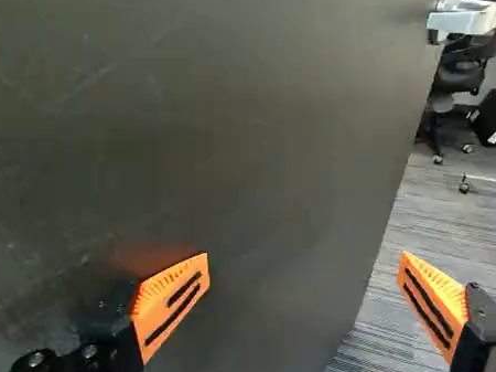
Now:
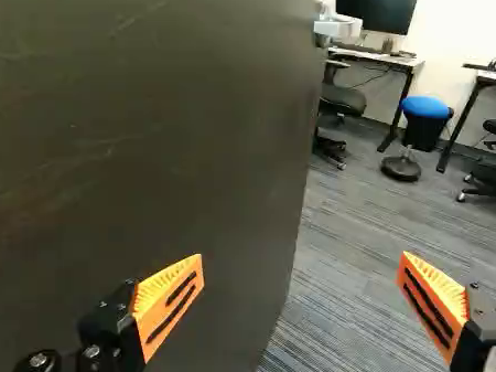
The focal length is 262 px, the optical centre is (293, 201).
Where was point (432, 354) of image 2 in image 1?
[379, 282]
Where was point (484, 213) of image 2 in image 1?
[411, 154]
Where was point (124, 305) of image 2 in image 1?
on the gripper
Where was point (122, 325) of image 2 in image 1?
on the gripper
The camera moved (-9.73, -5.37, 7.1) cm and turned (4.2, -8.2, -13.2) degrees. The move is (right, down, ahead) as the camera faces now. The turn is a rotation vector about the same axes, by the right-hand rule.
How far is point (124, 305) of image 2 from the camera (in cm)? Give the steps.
In image 1: it moves with the camera, so can't triangulate
Depth ≈ 12.7 cm
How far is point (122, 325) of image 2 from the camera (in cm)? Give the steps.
In image 1: it moves with the camera, so can't triangulate
Depth ≈ 11.3 cm
